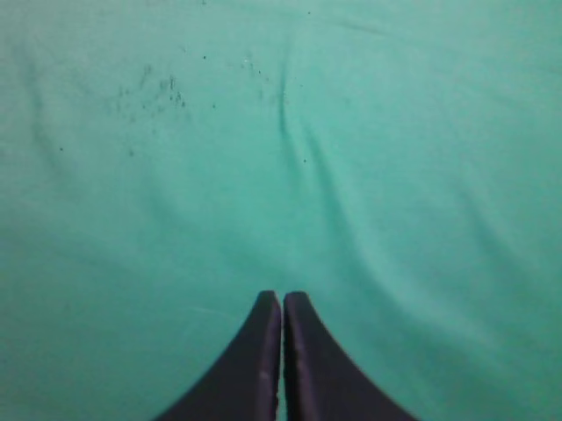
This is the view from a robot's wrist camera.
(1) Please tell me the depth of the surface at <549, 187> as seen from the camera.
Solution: 303 millimetres
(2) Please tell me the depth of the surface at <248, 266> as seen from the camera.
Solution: 274 millimetres
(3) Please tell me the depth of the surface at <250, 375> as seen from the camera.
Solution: 75 millimetres
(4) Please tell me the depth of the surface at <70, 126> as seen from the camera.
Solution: 303 millimetres
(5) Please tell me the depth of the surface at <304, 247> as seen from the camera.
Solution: 279 millimetres
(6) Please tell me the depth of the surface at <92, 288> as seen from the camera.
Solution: 265 millimetres
